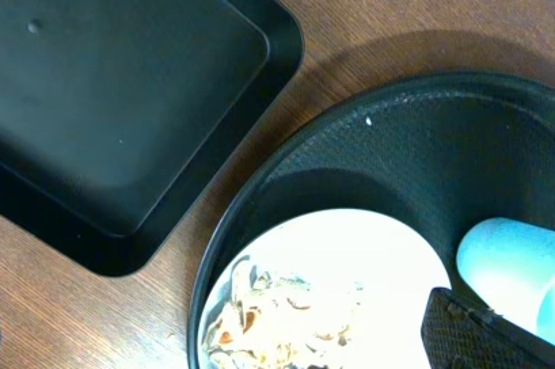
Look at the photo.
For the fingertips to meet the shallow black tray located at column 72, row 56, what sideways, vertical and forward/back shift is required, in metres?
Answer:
0.087 to the left, then 0.010 up, then 0.200 forward
